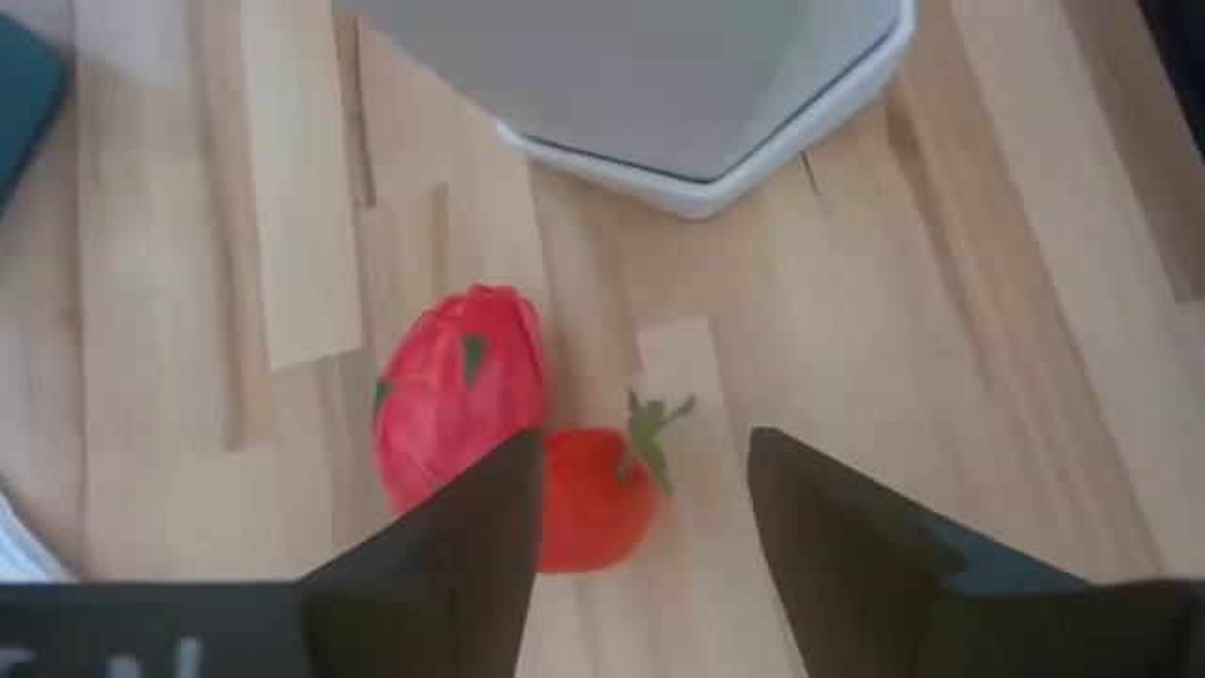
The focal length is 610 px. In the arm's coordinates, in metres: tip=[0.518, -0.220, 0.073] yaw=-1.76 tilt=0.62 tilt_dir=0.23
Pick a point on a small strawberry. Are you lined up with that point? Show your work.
Small strawberry: pixel (599, 494)
Where the gripper would land if lowered straight down: (706, 453)
Offset right in the image: about -0.023 m
Offset up in the image: about -0.011 m
Image right, in the arm's axes = (cos(yaw), sin(yaw)) = (cos(-1.76), sin(-1.76)) = (-0.188, -0.982)
Image up, in the arm's axes = (-sin(yaw), cos(yaw)) = (0.982, -0.188)
Move = offset right * image right + offset up * image up = -0.023 * (-0.188, -0.982) + (-0.011) * (0.982, -0.188) = (-0.006, 0.025) m
Goal = tip + move = (0.518, -0.220) + (-0.006, 0.025) = (0.512, -0.195) m
Distance to move = sqrt((-0.006)^2 + 0.025^2) = 0.026 m
Lined up (within 0.02 m)? 0.026 >= 0.02, so no
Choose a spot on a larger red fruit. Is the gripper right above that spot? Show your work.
Larger red fruit: pixel (462, 388)
Where the gripper would land if lowered straight down: (706, 453)
Offset right in the image: about -0.056 m
Offset up in the image: about 0.016 m
Image right, in the arm's axes = (cos(yaw), sin(yaw)) = (cos(-1.76), sin(-1.76)) = (-0.188, -0.982)
Image up, in the arm's axes = (-sin(yaw), cos(yaw)) = (0.982, -0.188)
Move = offset right * image right + offset up * image up = -0.056 * (-0.188, -0.982) + 0.016 * (0.982, -0.188) = (0.026, 0.052) m
Goal = tip + move = (0.518, -0.220) + (0.026, 0.052) = (0.544, -0.168) m
Distance to move = sqrt(0.026^2 + 0.052^2) = 0.058 m
Lined up (within 0.02 m)? 0.058 >= 0.02, so no
